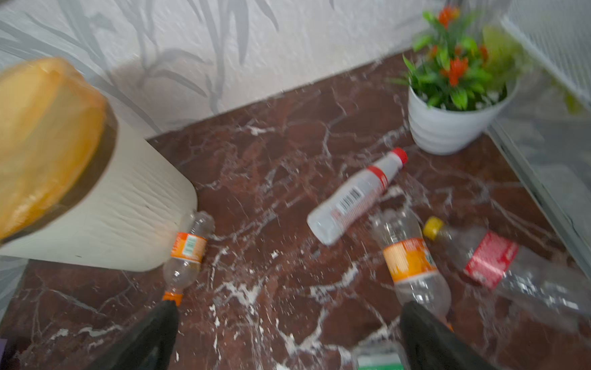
Operator: Is the surface at (x=270, y=255) less than 30 centimetres away from where the picture was taken? Format: JSON
Robot: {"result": false}
Operator: How far does the camera sit from the surface at (x=298, y=64)? [centimetres] Format: JSON
Robot: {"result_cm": 57.2}
Operator: What's the distance from my viewpoint to the surface at (x=57, y=13)? [centimetres] Format: JSON
Robot: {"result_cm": 42.5}
Operator: depth from camera for the surface at (x=44, y=199)
[centimetres] Format: JSON
Robot: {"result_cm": 24.7}
